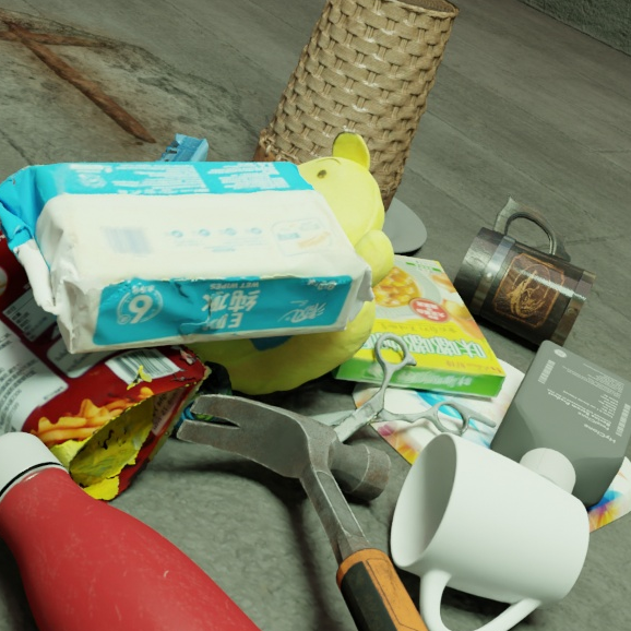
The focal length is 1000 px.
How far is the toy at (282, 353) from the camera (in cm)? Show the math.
Edge pixels: (370, 155), (231, 387)
Real span ~ 19.5 cm
Apparent span = sqrt((370 - 231)**2 + (387 - 155)**2) = 270 px
Distance = focal length * real span / apparent span = 1000 * 19.5 / 270 = 72.2 cm
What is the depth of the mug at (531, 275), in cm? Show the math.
Edge pixels: (471, 244), (582, 308)
Real span ~ 11.5 cm
Apparent span = sqrt((582 - 471)**2 + (308 - 244)**2) = 128 px
Distance = focal length * real span / apparent span = 1000 * 11.5 / 128 = 89.8 cm
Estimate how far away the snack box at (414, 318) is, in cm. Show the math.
Edge pixels: (334, 373), (505, 373)
Real span ~ 13.4 cm
Apparent span = 505 - 334 = 171 px
Distance = focal length * real span / apparent span = 1000 * 13.4 / 171 = 78.4 cm
